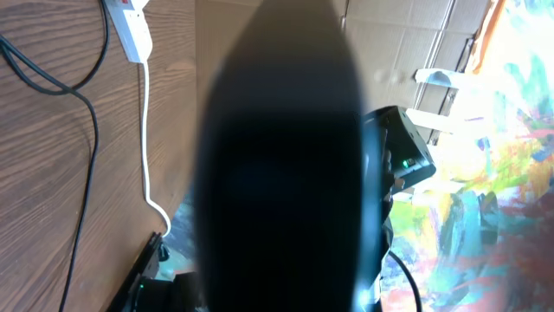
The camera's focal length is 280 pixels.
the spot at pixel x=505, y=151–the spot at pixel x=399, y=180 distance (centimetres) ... 105.5
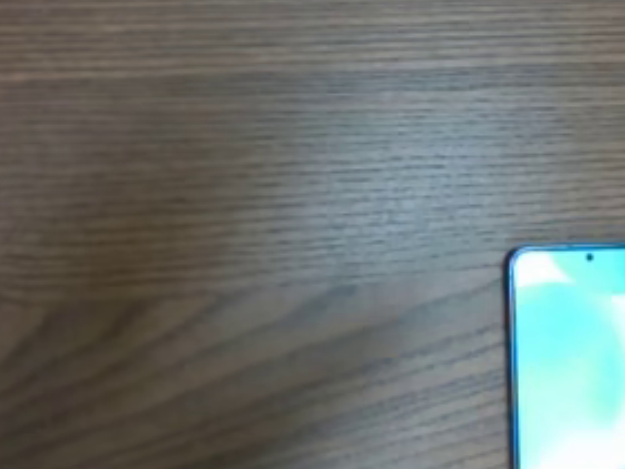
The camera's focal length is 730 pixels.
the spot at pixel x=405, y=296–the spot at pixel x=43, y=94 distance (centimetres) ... 16.5
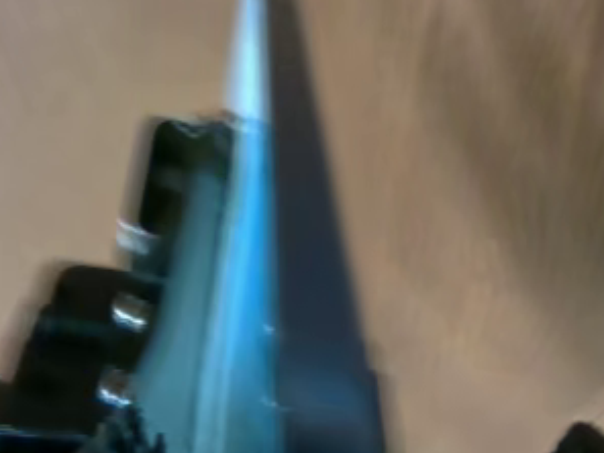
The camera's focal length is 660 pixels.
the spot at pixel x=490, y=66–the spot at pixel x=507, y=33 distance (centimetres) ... 2.6
